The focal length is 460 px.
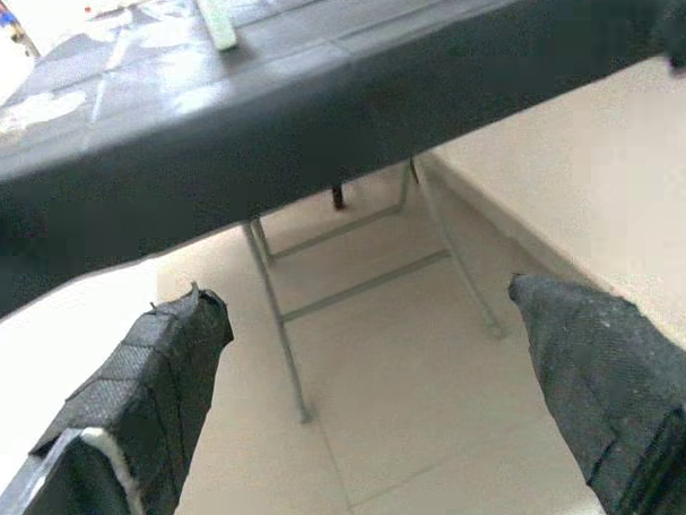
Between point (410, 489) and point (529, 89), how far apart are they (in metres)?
0.702

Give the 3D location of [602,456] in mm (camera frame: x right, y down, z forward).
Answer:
(41, 31, 72)

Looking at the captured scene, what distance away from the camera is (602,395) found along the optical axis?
0.072m

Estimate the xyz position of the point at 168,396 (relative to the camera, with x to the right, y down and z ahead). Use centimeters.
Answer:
(-2.7, 2.2, 7.3)

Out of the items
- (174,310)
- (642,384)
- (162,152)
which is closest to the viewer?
(642,384)

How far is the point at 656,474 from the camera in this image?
0.205 feet

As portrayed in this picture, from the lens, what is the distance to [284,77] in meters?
0.421

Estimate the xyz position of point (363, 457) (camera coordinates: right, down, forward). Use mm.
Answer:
(39, 381, 884)

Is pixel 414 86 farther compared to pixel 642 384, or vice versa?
pixel 414 86

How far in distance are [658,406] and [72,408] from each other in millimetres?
79

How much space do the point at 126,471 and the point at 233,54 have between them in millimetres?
523

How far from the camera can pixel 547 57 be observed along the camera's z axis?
0.403m

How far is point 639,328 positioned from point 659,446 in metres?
0.017

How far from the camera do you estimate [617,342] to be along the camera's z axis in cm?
7.0

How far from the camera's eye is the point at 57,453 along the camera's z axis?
5.7 cm

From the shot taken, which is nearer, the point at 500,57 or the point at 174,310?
the point at 174,310

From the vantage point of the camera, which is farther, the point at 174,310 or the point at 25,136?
the point at 25,136

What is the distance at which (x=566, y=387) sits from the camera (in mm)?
83

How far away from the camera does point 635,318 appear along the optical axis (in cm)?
7.3

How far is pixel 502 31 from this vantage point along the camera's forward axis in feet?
1.274

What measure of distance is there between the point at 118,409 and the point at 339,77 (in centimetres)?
37.4

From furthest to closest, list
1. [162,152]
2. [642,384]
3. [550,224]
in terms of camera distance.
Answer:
[550,224], [162,152], [642,384]

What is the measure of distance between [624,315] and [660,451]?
0.069ft
